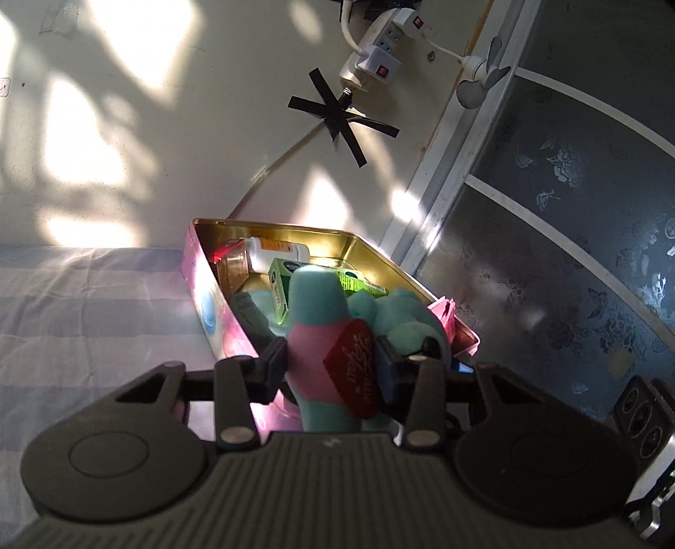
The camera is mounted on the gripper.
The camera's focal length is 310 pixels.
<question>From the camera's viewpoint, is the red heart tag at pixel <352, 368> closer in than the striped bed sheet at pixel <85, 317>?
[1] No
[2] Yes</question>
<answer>[2] Yes</answer>
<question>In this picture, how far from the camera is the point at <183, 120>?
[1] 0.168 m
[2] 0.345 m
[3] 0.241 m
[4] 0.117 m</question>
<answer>[2] 0.345 m</answer>
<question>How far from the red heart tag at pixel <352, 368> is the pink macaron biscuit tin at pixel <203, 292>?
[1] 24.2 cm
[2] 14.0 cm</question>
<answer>[1] 24.2 cm</answer>
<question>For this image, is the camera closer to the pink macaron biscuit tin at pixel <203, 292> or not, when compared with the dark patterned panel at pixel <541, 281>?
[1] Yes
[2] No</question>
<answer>[1] Yes</answer>
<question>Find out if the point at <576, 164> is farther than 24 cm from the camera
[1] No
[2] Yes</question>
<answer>[2] Yes</answer>
